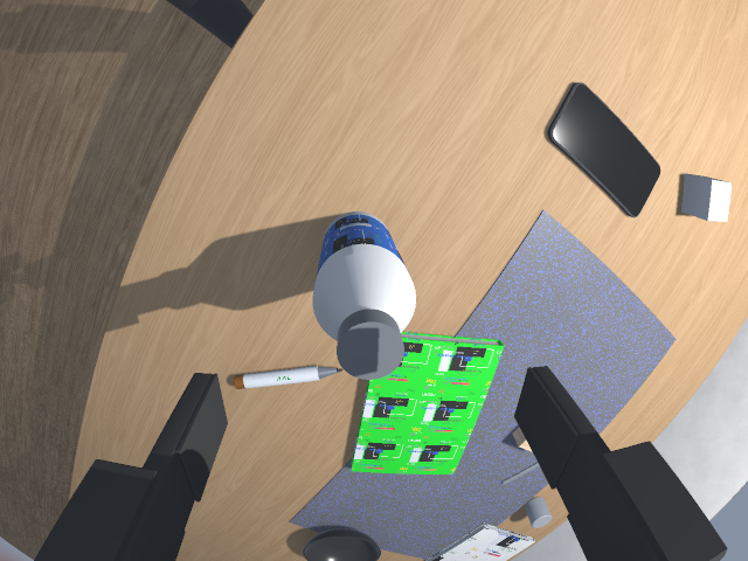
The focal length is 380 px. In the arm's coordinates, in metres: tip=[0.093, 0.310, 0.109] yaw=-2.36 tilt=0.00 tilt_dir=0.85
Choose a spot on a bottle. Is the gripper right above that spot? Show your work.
Bottle: pixel (361, 293)
Going straight down, the gripper lands at: (367, 326)
Gap right in the picture ≈ -0.001 m
Gap up in the picture ≈ 0.004 m
Picture right, in the arm's axes = (cos(yaw), sin(yaw)) = (cos(-2.36), sin(-2.36)) = (-0.710, -0.704)
Picture up, in the arm's axes = (-sin(yaw), cos(yaw)) = (0.704, -0.710)
Move = gap right * picture right + gap up * picture up = -0.001 * (-0.710, -0.704) + 0.004 * (0.704, -0.710) = (0.004, -0.002) m
Target = tip + move = (0.093, 0.310) + (0.004, -0.002) = (0.097, 0.308) m
Distance to move = sqrt(0.004^2 + (-0.002)^2) = 0.004 m
Lined up (within 0.02 m)? 0.004 < 0.02, so yes
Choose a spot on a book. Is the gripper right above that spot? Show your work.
Book: pixel (426, 406)
Going straight down, the gripper lands at: (367, 326)
Gap right in the picture ≈ 0.075 m
Gap up in the picture ≈ -0.180 m
Picture right, in the arm's axes = (cos(yaw), sin(yaw)) = (cos(-2.36), sin(-2.36)) = (-0.710, -0.704)
Picture up, in the arm's axes = (-sin(yaw), cos(yaw)) = (0.704, -0.710)
Move = gap right * picture right + gap up * picture up = 0.075 * (-0.710, -0.704) + (-0.180) * (0.704, -0.710) = (-0.180, 0.075) m
Target = tip + move = (0.093, 0.310) + (-0.180, 0.075) = (-0.087, 0.385) m
Distance to move = sqrt((-0.180)^2 + 0.075^2) = 0.195 m
Lined up (within 0.02 m)? 0.195 >= 0.02, so no
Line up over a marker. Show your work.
Marker: pixel (283, 376)
Going straight down, the gripper lands at: (367, 326)
Gap right in the picture ≈ -0.070 m
Gap up in the picture ≈ -0.142 m
Picture right, in the arm's axes = (cos(yaw), sin(yaw)) = (cos(-2.36), sin(-2.36)) = (-0.710, -0.704)
Picture up, in the arm's axes = (-sin(yaw), cos(yaw)) = (0.704, -0.710)
Move = gap right * picture right + gap up * picture up = -0.070 * (-0.710, -0.704) + (-0.142) * (0.704, -0.710) = (-0.050, 0.150) m
Target = tip + move = (0.093, 0.310) + (-0.050, 0.150) = (0.043, 0.460) m
Distance to move = sqrt((-0.050)^2 + 0.150^2) = 0.158 m
Lined up before moving (within 0.02 m)? 0.158 >= 0.02, so no
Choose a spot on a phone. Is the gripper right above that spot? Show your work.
Phone: pixel (604, 149)
Going straight down, the gripper lands at: (367, 326)
Gap right in the picture ≈ 0.237 m
Gap up in the picture ≈ 0.087 m
Picture right, in the arm's axes = (cos(yaw), sin(yaw)) = (cos(-2.36), sin(-2.36)) = (-0.710, -0.704)
Picture up, in the arm's axes = (-sin(yaw), cos(yaw)) = (0.704, -0.710)
Move = gap right * picture right + gap up * picture up = 0.237 * (-0.710, -0.704) + 0.087 * (0.704, -0.710) = (-0.107, -0.229) m
Target = tip + move = (0.093, 0.310) + (-0.107, -0.229) = (-0.014, 0.081) m
Distance to move = sqrt((-0.107)^2 + (-0.229)^2) = 0.253 m
Lined up (within 0.02 m)? 0.253 >= 0.02, so no
